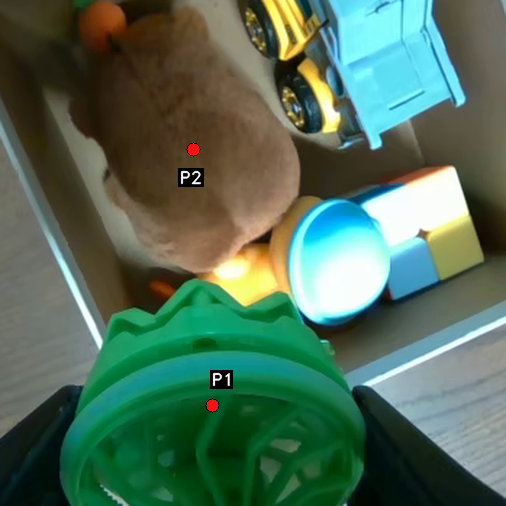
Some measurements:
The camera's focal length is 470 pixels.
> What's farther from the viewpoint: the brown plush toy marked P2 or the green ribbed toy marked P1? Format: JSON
{"answer": "brown plush toy"}
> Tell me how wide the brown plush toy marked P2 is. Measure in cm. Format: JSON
{"answer_cm": 7.2}
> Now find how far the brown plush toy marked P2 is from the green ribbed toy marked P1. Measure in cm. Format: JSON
{"answer_cm": 12.0}
